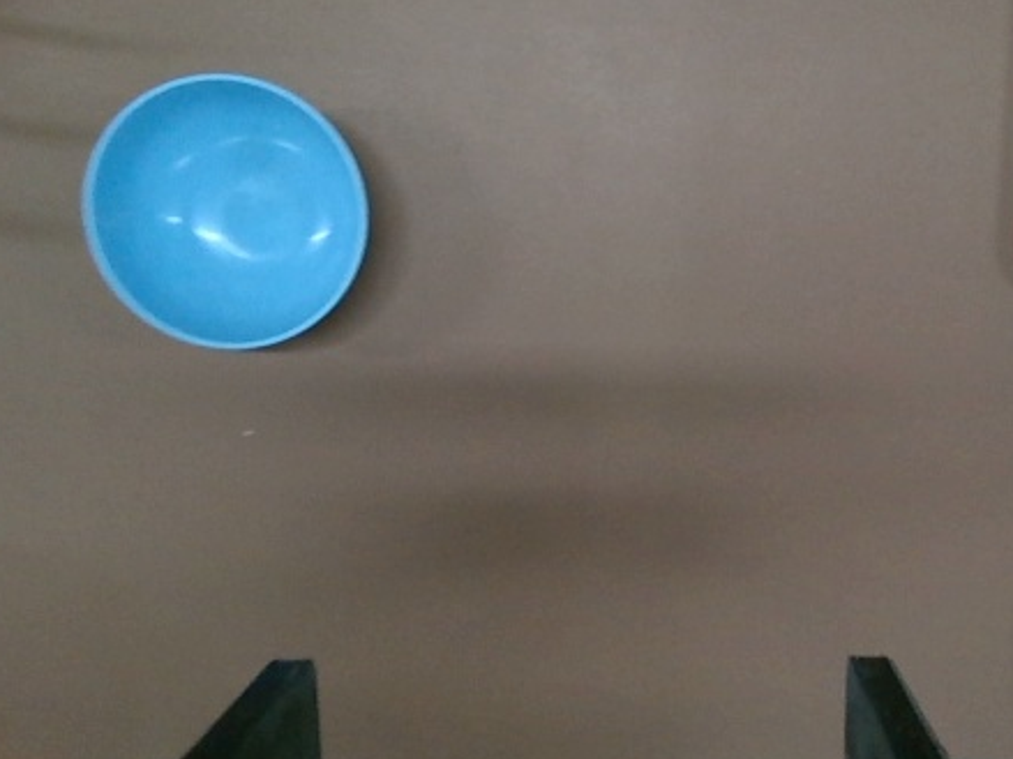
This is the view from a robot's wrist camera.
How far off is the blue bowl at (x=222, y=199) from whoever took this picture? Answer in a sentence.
Measured from the camera, the blue bowl at (x=222, y=199) is 46.9 centimeters away.
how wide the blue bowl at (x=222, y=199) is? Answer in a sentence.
Measured across, the blue bowl at (x=222, y=199) comes to 13.2 centimeters.
